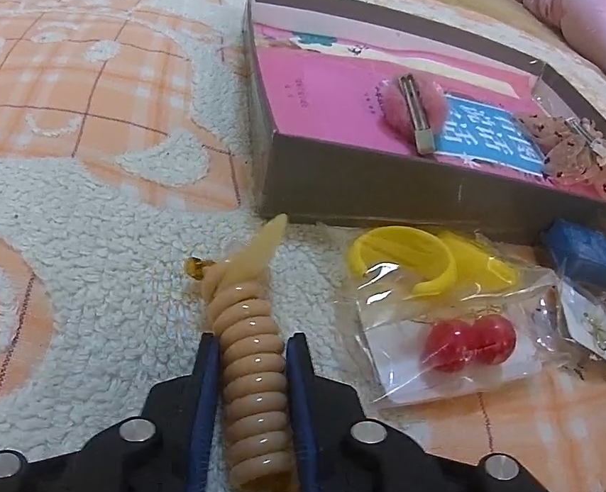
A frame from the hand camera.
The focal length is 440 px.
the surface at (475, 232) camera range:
19 cm
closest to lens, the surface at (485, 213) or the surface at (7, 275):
the surface at (7, 275)
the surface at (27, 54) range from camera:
22 cm
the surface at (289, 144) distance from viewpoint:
15 cm
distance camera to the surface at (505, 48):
36 cm
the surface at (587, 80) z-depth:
56 cm
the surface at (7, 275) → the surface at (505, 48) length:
43 cm
